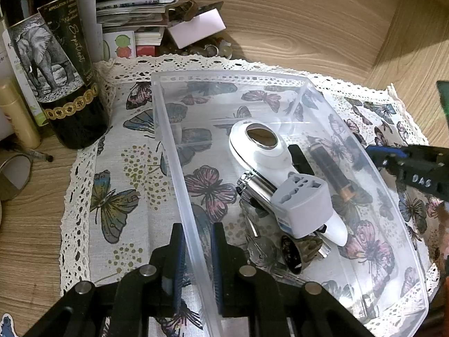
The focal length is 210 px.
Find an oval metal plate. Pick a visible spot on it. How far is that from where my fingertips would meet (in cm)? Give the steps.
Where the fingertips would meet: at (199, 231), depth: about 13.1 cm
Oval metal plate: at (262, 145), depth: about 17.4 cm
Forward = object depth - fingertip depth = 17.4 - 13.1 = 4.3 cm
Right of the fingertips: about 5.3 cm
Down from the fingertips: about -6.0 cm
Straight-line distance = sqrt(forward^2 + right^2 + down^2) = sqrt(4.3^2 + 5.3^2 + (-6.0)^2) = 9.1 cm
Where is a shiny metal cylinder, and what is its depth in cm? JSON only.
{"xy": [255, 187], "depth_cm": 17.5}
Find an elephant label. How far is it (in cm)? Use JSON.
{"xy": [50, 48], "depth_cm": 11.7}
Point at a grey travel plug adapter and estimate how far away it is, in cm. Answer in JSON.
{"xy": [300, 198], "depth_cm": 12.9}
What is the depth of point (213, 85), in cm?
17.6
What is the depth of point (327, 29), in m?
0.30
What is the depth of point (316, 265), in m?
0.16
